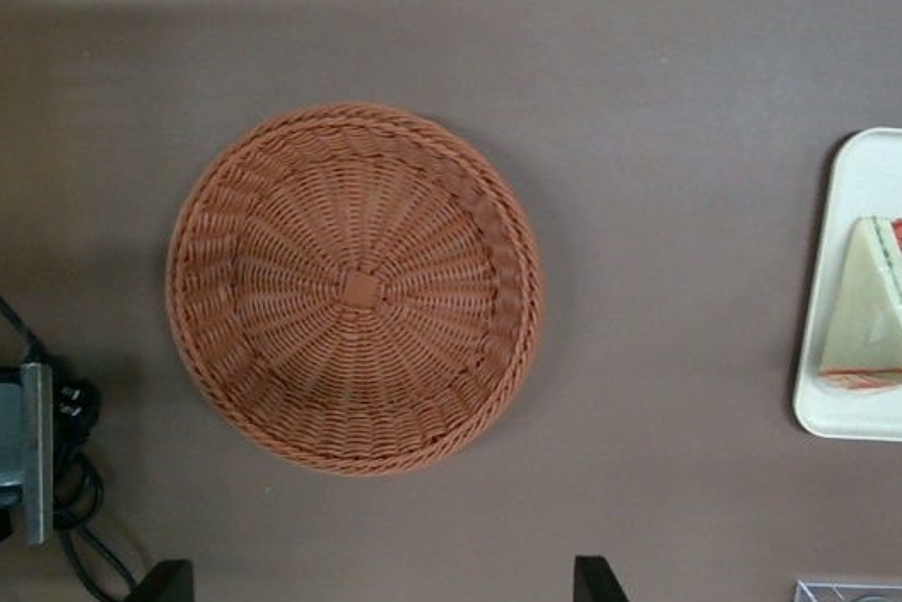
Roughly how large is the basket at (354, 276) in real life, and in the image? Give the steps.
Actual span ≈ 28.9 cm
Opposite edges: (168, 289), (540, 289)
Apparent span = 540 − 168 = 372 px
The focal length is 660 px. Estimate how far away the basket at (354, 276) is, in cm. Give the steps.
Depth = focal length × actual span / apparent span = 660 × 28.9 / 372 = 51.3 cm
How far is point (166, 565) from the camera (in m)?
0.13
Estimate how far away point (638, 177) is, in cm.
54.5
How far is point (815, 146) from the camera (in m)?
0.54
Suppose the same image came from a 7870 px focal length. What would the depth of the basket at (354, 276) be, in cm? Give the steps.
Depth = focal length × actual span / apparent span = 7870 × 28.9 / 372 = 611.4 cm
